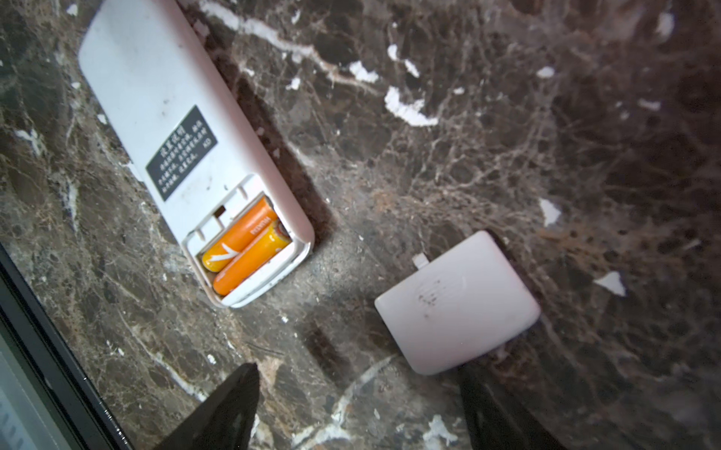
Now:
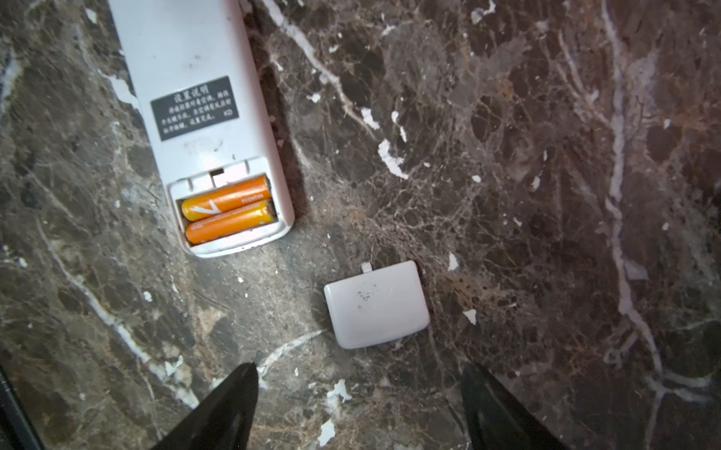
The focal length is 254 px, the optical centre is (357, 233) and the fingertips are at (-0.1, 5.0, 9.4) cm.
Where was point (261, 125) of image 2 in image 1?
[243, 141]
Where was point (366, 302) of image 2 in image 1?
[434, 307]
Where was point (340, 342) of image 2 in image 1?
[415, 368]
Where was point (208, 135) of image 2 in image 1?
[198, 176]
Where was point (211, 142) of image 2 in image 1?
[202, 181]
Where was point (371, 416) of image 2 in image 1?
out of view
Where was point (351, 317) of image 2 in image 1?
[419, 332]
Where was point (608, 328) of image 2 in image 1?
out of view
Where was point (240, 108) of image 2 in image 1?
[216, 133]
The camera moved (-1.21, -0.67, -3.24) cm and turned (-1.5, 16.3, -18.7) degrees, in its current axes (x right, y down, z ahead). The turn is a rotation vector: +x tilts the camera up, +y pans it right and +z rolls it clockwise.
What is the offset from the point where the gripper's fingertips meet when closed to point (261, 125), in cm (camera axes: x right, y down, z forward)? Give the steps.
In image 1: (243, 141)
Lens distortion: small
Without the rotation = (243, 141) rotated by (1.5, -16.3, 18.7) degrees = (187, 66)
Shift in x = 187 − 261 = -74 px
Pixels from centre = 187 − 357 = -170 px
Depth = (focal length × move right − pixels from centre × move ahead) ÷ shift = (254 × (-1.21) − (-170) × (-3.24)) ÷ (-74) = (-307.34 − 550.8) ÷ (-74) = -858.14 ÷ (-74) = 11.6 cm
Right of the camera ≈ -4.4 cm
Down from the camera ≈ -4.7 cm
Offset = (right, down, depth) − fingertips = (-4.4, -4.7, 11.6) − (-0.1, 5.0, 9.4) = (-4.3, -9.7, 2.2) cm
Between the fingers? no
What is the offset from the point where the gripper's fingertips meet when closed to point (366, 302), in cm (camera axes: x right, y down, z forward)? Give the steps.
In image 1: (434, 307)
Lens distortion: small
Without the rotation = (434, 307) rotated by (1.5, -16.3, 18.7) degrees = (335, 306)
Shift in x = 335 − 366 = -31 px
Pixels from centre = 335 − 357 = -22 px
Depth = (focal length × move right − pixels from centre × move ahead) ÷ shift = (254 × (-1.21) − (-22) × (-3.24)) ÷ (-31) = (-307.34 − 71.28) ÷ (-31) = -378.62 ÷ (-31) = 12.2 cm
Right of the camera ≈ 0.4 cm
Down from the camera ≈ 3.1 cm
Offset = (right, down, depth) − fingertips = (0.4, 3.1, 12.2) − (-0.1, 5.0, 9.4) = (0.5, -1.9, 2.8) cm
Between the fingers? no
